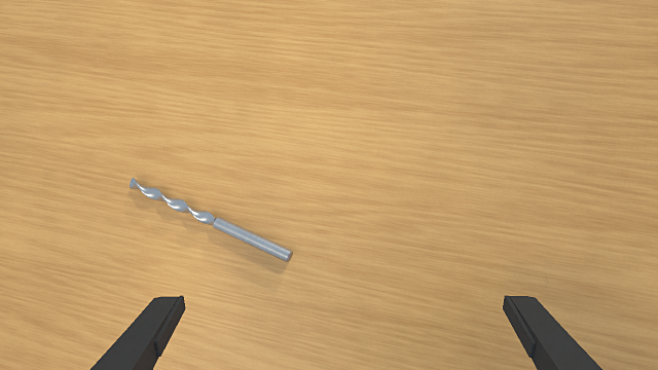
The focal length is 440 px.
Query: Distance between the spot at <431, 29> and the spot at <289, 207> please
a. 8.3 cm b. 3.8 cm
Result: a
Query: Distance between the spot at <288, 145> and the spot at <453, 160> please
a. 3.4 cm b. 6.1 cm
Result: b
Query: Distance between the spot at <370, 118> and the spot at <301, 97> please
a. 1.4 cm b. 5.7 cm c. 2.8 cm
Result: c
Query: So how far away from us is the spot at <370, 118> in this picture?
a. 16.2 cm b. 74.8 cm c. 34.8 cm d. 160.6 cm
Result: a
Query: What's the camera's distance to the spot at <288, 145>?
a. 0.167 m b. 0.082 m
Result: a
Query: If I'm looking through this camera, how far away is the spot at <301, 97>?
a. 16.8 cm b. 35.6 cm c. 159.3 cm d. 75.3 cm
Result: a
